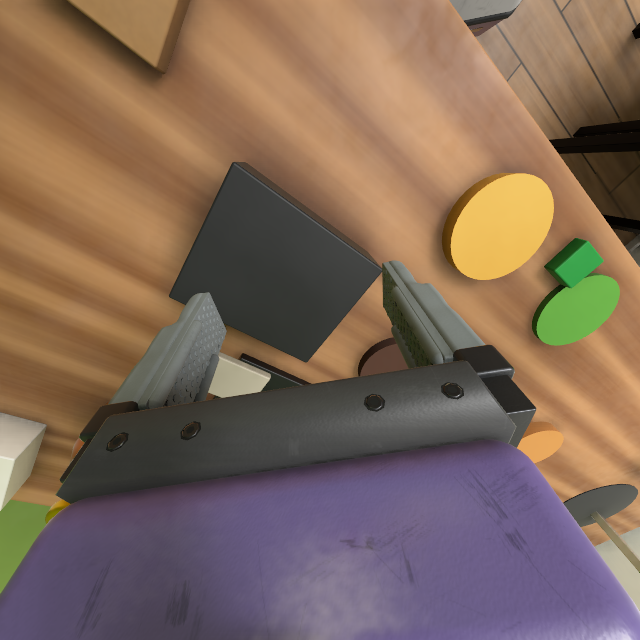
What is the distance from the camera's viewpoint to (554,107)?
0.864 meters

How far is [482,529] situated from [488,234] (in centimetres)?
28.4

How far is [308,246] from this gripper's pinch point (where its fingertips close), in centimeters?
7.5

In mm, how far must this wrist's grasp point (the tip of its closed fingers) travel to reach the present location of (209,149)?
163

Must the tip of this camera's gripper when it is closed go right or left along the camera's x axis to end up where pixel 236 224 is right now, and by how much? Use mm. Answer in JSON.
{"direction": "left", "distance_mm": 51}

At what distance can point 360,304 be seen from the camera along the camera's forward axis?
1.002 ft

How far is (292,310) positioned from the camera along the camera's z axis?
0.239 metres

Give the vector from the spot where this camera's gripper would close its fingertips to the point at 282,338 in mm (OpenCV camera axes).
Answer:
(-24, 30, 101)

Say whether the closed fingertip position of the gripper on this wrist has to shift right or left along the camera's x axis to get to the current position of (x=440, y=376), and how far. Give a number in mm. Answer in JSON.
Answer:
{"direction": "right", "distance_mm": 41}

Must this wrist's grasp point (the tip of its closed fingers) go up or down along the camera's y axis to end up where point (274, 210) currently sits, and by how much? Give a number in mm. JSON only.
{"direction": "up", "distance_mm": 68}

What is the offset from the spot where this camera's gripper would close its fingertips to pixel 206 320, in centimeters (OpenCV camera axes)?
(-4.7, 1.2, -1.6)

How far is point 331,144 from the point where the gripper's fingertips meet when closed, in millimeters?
155

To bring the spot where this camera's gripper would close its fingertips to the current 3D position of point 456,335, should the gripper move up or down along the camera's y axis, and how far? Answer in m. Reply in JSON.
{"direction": "down", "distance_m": 0.017}

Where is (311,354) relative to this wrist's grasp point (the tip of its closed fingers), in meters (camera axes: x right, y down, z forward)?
(0.003, 0.047, 0.114)

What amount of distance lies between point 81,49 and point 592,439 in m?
0.857

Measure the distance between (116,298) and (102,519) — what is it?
0.288 metres

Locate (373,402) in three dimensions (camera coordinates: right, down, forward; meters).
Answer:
(0.012, 0.019, 0.060)

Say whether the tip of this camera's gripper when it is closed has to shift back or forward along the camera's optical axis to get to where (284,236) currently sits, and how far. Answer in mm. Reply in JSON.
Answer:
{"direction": "forward", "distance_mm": 53}

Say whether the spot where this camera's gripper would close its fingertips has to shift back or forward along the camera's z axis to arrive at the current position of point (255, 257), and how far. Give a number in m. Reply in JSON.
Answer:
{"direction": "forward", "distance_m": 0.059}

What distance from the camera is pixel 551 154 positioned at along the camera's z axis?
24.5cm
